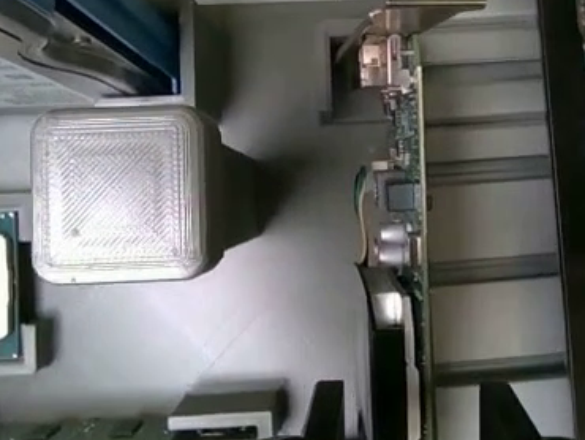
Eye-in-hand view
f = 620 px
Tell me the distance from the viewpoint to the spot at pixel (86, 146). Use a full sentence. Relative to the camera, the spot at pixel (86, 146) sits at a depth of 10.3 centimetres.
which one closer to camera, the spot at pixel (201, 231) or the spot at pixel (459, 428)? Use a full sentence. When the spot at pixel (201, 231) and the spot at pixel (459, 428) are compared by distance to the camera, the closer is the spot at pixel (201, 231).
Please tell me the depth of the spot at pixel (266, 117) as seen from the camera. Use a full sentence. The depth at the spot at pixel (266, 117) is 24.2 centimetres.
